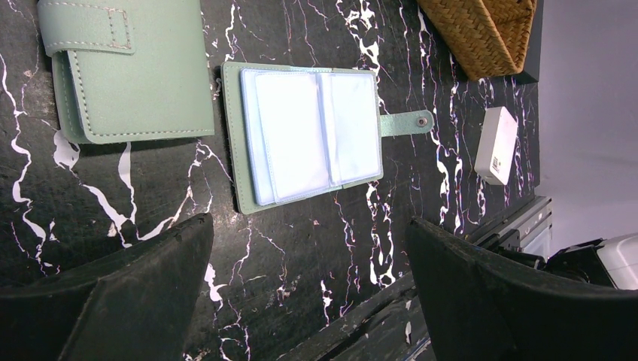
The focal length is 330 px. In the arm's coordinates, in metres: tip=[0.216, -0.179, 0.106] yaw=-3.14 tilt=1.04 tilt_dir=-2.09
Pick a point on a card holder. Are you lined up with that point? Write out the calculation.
Card holder: at (308, 135)
Spot straight below the gripper: (219, 206)
Gap right in the image ≈ 0.069 m
Gap up in the image ≈ 0.052 m
Image right, in the arm's axes = (cos(yaw), sin(yaw)) = (cos(-3.14), sin(-3.14)) = (-1.000, -0.002)
Image up, in the arm's axes = (-sin(yaw), cos(yaw)) = (0.002, -1.000)
Move = gap right × image right + gap up × image up = 0.069 × (-1.000, -0.002) + 0.052 × (0.002, -1.000) = (-0.069, -0.052) m
Goal = tip + move = (0.216, -0.179) + (-0.069, -0.052) = (0.147, -0.231) m
Distance to move = √((-0.069)² + (-0.052)²) = 0.086 m
Lined up (within 0.02 m)? 0.086 ≥ 0.02, so no
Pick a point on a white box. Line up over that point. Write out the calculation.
White box: at (496, 145)
Spot straight below the gripper: (219, 206)
Gap right in the image ≈ 0.403 m
Gap up in the image ≈ 0.065 m
Image right, in the arm's axes = (cos(yaw), sin(yaw)) = (cos(-3.14), sin(-3.14)) = (-1.000, -0.002)
Image up, in the arm's axes = (-sin(yaw), cos(yaw)) = (0.002, -1.000)
Move = gap right × image right + gap up × image up = 0.403 × (-1.000, -0.002) + 0.065 × (0.002, -1.000) = (-0.403, -0.066) m
Goal = tip + move = (0.216, -0.179) + (-0.403, -0.066) = (-0.187, -0.245) m
Distance to move = √((-0.403)² + (-0.066)²) = 0.408 m
Lined up before the move (within 0.02 m)? 0.408 ≥ 0.02, so no
